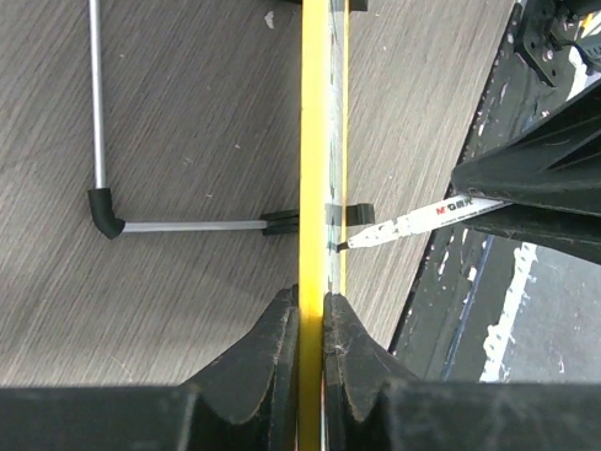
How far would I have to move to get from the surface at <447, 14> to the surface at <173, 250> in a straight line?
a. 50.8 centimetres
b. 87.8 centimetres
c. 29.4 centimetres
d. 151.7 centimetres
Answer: c.
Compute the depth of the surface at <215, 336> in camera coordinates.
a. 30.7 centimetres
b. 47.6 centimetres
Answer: a.
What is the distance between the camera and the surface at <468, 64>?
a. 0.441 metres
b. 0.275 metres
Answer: a.
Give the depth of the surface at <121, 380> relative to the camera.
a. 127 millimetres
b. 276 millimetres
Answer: b.
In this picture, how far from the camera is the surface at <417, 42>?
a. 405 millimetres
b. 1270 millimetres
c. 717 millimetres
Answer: a.
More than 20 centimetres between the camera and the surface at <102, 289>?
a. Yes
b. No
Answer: a.
